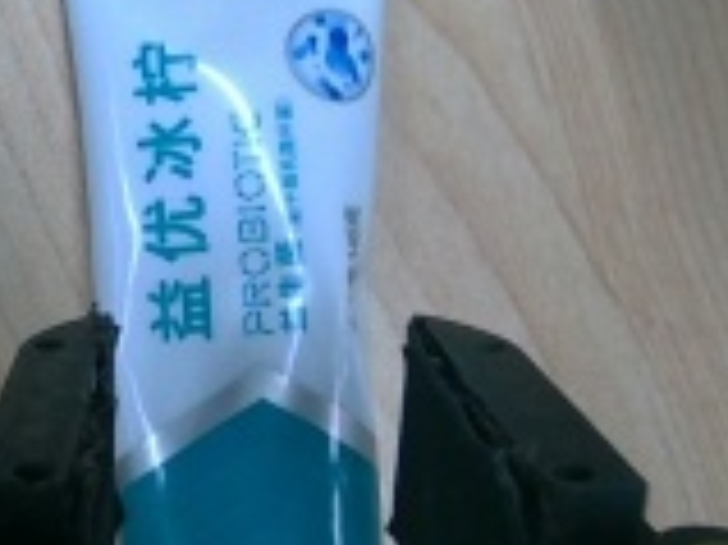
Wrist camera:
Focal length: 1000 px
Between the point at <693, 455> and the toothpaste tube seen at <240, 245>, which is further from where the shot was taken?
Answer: The point at <693, 455>.
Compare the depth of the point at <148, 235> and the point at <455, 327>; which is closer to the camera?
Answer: The point at <455, 327>.
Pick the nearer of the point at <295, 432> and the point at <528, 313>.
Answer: The point at <295, 432>.
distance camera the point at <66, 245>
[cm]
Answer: Approx. 13 cm.
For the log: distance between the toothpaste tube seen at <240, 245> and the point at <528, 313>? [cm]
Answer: Approx. 5 cm.
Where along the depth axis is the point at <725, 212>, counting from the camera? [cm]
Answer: Approx. 16 cm.
